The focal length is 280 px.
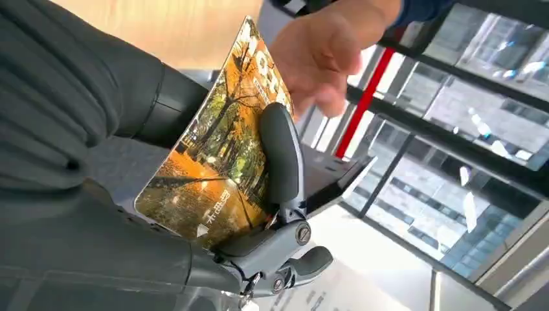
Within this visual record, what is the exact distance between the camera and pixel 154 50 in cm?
39.7

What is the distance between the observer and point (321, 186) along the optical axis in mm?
1108

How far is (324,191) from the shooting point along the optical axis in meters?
1.11

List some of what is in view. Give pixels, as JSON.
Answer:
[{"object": "card", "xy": [214, 162]}]
